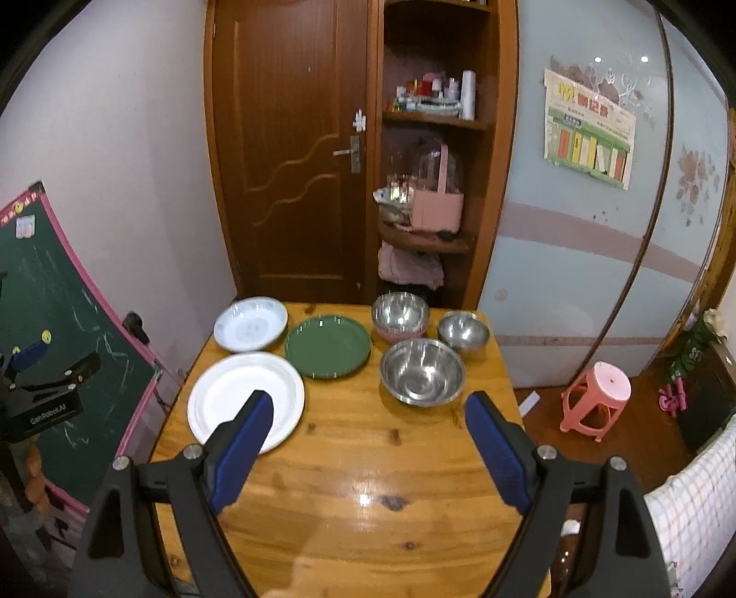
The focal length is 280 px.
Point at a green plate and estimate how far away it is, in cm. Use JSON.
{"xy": [330, 345], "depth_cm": 57.7}
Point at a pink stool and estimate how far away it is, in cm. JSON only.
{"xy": [604, 385], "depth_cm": 89.2}
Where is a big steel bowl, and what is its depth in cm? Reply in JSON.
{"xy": [422, 372], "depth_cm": 51.9}
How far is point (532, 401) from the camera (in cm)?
121.5
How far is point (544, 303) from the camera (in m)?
0.933
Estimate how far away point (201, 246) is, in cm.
126.5
